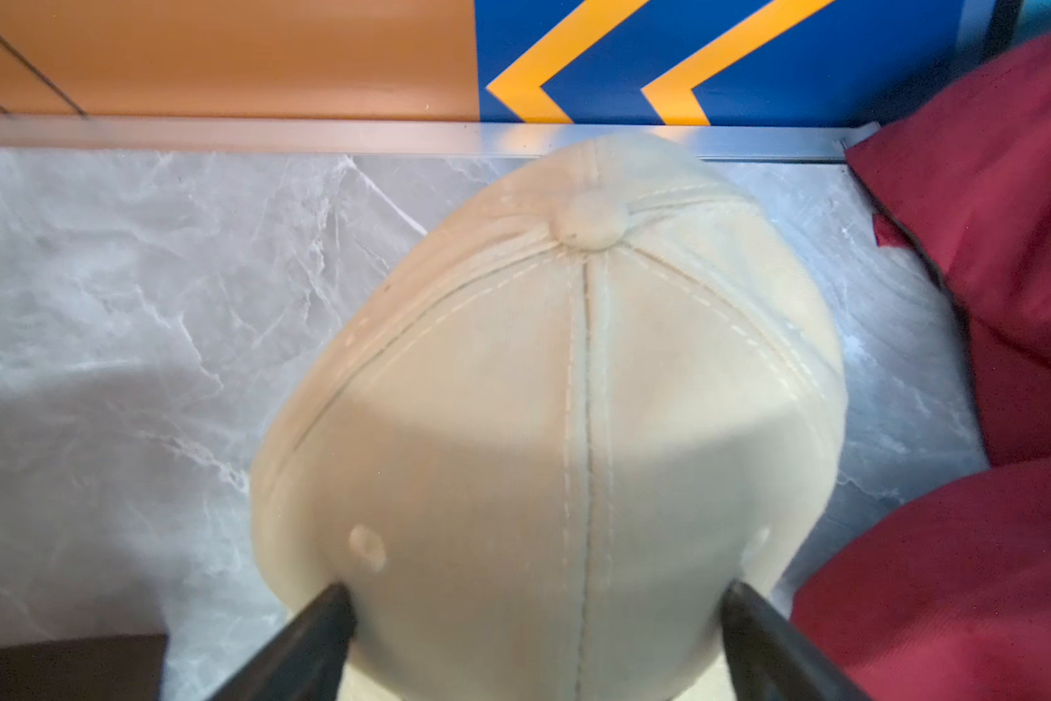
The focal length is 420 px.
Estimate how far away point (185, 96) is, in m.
0.208
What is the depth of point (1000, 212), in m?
0.182
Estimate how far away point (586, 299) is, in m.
0.086
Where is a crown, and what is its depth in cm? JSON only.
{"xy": [577, 403], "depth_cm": 7.9}
